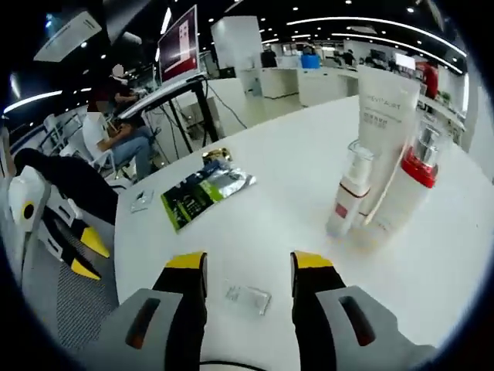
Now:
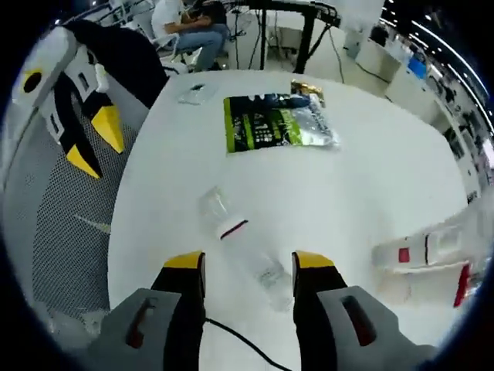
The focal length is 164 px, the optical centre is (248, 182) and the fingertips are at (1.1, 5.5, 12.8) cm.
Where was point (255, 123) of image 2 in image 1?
[186, 203]
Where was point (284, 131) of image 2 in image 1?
[207, 197]
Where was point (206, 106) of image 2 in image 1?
[151, 207]
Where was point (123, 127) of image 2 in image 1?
[103, 241]
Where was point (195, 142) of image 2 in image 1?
[154, 235]
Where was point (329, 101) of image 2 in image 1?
[235, 153]
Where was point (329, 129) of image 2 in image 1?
[241, 174]
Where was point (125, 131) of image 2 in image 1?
[105, 244]
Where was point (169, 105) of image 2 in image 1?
[126, 218]
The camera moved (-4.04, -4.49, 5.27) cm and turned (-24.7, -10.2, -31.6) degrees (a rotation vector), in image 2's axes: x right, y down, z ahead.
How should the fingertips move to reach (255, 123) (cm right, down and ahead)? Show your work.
Match in image 1: (186, 203)
Lens distortion: too large to triangulate
Depth ≈ 20.3 cm
Right of the camera ≈ 1.0 cm
Down from the camera ≈ -7.7 cm
From the fingertips = (right, down, depth) − fingertips = (1.0, -7.7, 20.3) − (1.1, 5.5, 12.8) = (-0.1, -13.2, 7.5) cm
Would the fingertips close on that exact spot? no
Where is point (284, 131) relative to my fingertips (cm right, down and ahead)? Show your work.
Match in image 1: (207, 197)
Lens distortion: too large to triangulate
Depth ≈ 19.6 cm
Right of the camera ≈ 4.6 cm
Down from the camera ≈ -6.4 cm
From the fingertips = (right, down, depth) − fingertips = (4.6, -6.4, 19.6) − (1.1, 5.5, 12.8) = (3.5, -11.9, 6.8) cm
Would the fingertips close on that exact spot? no
